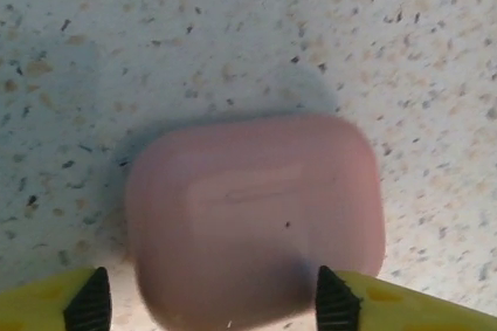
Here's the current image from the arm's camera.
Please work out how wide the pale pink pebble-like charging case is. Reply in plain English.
Measured across, the pale pink pebble-like charging case comes to 59 mm.

